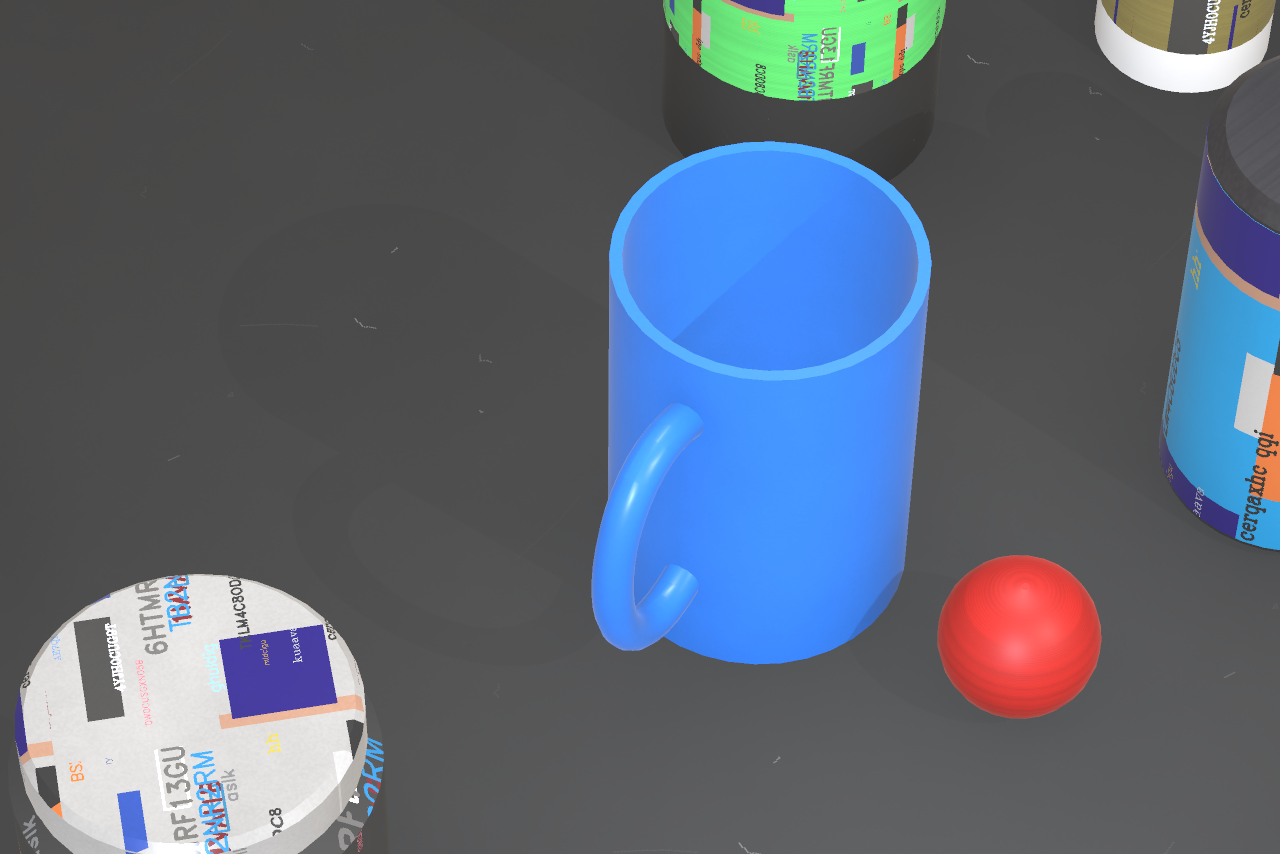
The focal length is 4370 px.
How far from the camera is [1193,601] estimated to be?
109.8cm

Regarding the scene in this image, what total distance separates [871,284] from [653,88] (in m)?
0.165

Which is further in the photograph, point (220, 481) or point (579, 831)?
point (220, 481)

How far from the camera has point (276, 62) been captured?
121.6cm

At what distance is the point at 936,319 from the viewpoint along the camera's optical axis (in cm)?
115.7

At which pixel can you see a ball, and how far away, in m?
[1019,636], 1.045 m

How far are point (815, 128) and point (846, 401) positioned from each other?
0.543 ft

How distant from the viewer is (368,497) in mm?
1117

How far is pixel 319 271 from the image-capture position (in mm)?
1166

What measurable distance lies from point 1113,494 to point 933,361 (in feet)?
0.206

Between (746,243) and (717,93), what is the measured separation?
3.96 inches

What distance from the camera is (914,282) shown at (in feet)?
3.397

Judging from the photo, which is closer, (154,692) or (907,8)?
(154,692)

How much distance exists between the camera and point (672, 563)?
1.064 m

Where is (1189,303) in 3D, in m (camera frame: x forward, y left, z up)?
(1.070, -0.135, 0.030)

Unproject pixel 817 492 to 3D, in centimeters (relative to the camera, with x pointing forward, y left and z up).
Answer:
(103.5, -4.2, -1.6)

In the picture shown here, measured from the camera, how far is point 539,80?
1.213 meters

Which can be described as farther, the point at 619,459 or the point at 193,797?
the point at 619,459
